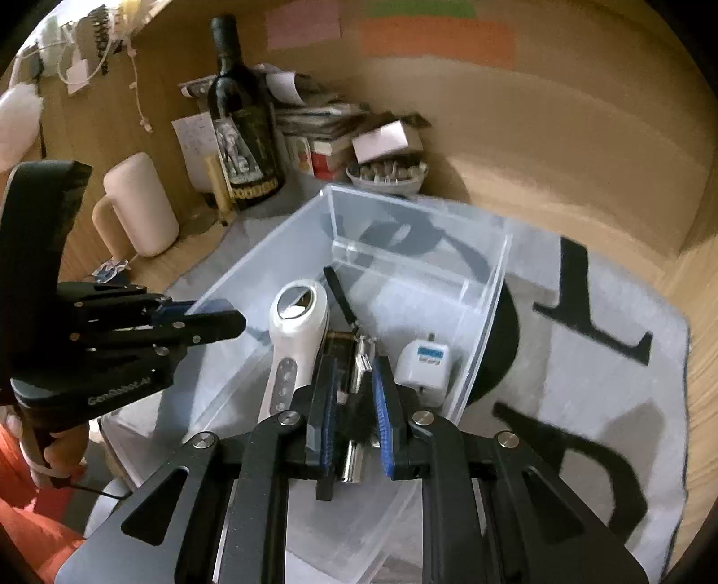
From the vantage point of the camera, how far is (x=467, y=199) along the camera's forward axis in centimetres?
36.2

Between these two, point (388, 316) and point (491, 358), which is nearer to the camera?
point (491, 358)

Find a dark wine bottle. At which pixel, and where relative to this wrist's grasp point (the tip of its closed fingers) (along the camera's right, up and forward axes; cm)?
(245,130), offset (-12.0, 22.3, 12.2)

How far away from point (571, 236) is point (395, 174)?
0.873ft

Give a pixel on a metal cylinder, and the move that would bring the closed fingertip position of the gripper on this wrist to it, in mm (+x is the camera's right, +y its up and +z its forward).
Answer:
[364, 360], offset (7, -5, 56)

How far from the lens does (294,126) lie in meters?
0.290

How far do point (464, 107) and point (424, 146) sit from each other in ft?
0.282

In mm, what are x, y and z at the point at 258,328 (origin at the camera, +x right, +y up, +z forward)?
(-77, -24, 218)

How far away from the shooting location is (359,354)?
0.617ft

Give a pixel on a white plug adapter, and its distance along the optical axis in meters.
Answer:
[424, 360], 0.156 meters

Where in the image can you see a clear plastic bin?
[269, 252]

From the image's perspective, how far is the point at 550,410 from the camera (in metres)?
0.157

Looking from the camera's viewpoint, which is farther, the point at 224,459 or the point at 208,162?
the point at 208,162

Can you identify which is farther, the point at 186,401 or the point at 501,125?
the point at 501,125

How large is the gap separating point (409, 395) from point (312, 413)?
0.036 metres

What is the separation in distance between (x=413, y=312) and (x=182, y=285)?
25.5 cm

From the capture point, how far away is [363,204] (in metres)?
0.228

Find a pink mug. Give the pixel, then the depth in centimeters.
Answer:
[139, 207], 28.4 centimeters

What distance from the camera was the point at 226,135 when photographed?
25.2cm

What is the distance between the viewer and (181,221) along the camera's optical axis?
400 millimetres

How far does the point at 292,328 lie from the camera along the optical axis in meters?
0.183

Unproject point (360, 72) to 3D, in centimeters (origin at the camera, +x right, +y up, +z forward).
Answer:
(1.3, 32.5, 30.0)
